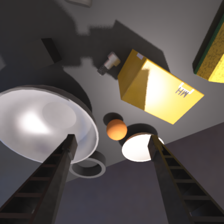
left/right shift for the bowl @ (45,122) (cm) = left: 14
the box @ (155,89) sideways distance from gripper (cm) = right: 4
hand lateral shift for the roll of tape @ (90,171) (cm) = left: 6
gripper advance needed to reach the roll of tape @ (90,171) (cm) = 8
